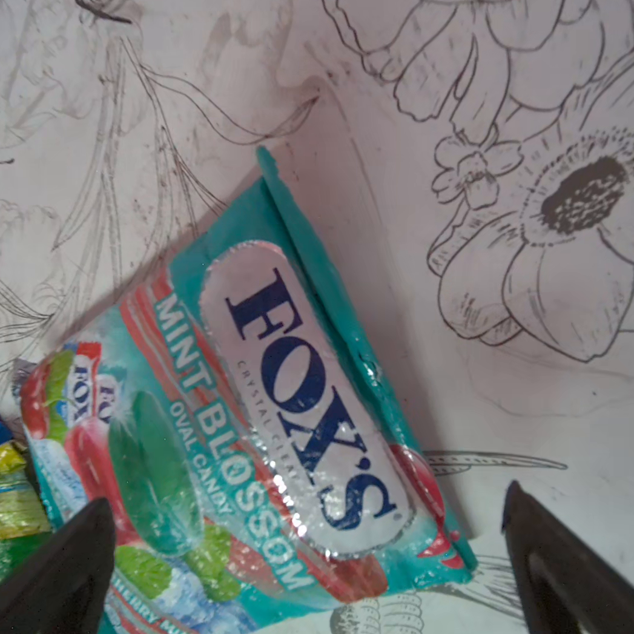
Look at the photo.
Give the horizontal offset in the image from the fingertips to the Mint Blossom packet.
left by 0.9 centimetres
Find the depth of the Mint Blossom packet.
12.3 centimetres
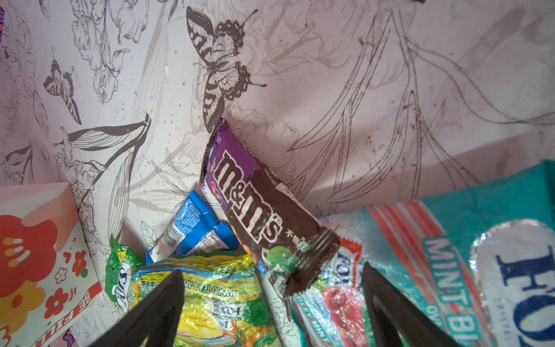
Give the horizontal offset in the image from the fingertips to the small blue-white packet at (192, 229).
left by 7.4 centimetres
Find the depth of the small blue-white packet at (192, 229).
18.8 centimetres
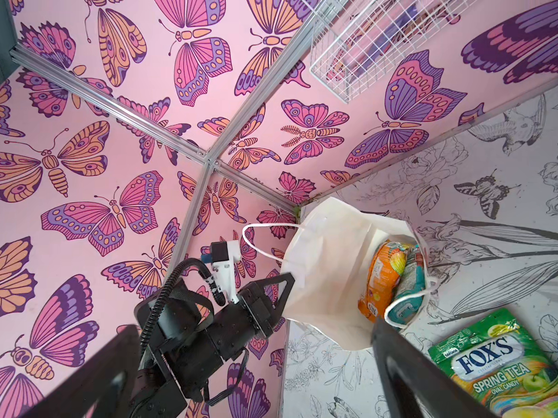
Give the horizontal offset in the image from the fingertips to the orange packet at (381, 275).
right by 24.1 centimetres
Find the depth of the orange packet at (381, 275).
44.3 centimetres
